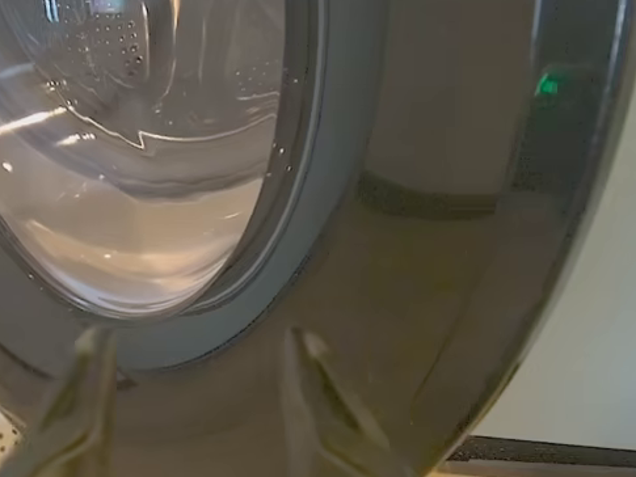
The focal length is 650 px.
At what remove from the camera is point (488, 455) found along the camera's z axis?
2.386 feet

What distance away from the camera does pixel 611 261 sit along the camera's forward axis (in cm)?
56.9

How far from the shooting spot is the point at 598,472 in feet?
2.494

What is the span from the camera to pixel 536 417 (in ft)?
2.197
